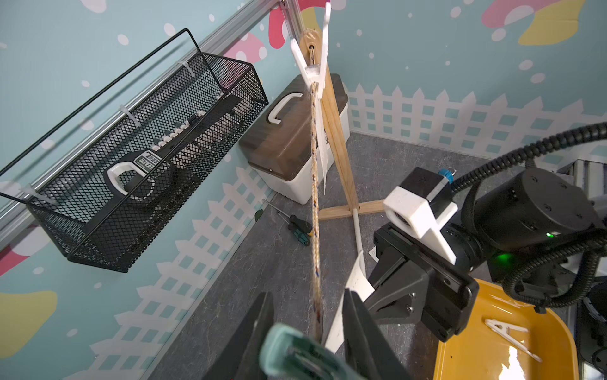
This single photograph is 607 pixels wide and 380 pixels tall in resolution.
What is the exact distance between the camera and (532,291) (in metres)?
0.214

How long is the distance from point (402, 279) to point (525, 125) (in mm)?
585

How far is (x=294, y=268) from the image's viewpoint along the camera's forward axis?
1.872 ft

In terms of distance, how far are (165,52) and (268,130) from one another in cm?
25.9

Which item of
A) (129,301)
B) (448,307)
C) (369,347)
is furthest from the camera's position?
(129,301)

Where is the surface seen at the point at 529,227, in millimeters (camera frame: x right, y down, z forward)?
(184, 34, 175)

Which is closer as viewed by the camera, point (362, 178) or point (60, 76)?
point (60, 76)

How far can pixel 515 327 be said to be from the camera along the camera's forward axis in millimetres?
379

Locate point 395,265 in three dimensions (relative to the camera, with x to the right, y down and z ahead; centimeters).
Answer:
(8.6, 7.3, 20.5)

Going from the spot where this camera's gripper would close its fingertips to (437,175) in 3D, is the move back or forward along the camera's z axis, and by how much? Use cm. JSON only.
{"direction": "forward", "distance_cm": 7.0}

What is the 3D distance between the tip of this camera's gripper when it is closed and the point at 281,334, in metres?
0.025

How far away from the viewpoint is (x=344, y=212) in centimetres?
60.5

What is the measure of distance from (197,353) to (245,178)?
0.443 meters

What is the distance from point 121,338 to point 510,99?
1.034 metres

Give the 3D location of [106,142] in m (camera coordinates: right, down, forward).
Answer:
(-0.335, -0.065, 0.354)

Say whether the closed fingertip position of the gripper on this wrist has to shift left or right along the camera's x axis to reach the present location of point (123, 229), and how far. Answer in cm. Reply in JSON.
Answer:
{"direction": "left", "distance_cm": 25.5}

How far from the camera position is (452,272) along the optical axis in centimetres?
18.7

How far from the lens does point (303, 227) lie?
603mm

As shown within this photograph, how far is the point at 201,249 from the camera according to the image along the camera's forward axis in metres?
0.608

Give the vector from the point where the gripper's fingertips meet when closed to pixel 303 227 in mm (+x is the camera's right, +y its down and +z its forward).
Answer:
(-9, 63, 509)

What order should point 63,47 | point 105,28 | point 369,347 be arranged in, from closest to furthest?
1. point 369,347
2. point 63,47
3. point 105,28

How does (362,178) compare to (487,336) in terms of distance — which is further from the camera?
(362,178)

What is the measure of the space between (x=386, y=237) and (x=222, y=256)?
1.940 feet

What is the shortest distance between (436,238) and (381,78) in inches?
22.22

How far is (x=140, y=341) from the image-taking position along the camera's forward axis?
1.734 feet

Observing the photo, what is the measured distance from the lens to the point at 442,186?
15.9 centimetres

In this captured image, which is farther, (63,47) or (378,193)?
(378,193)
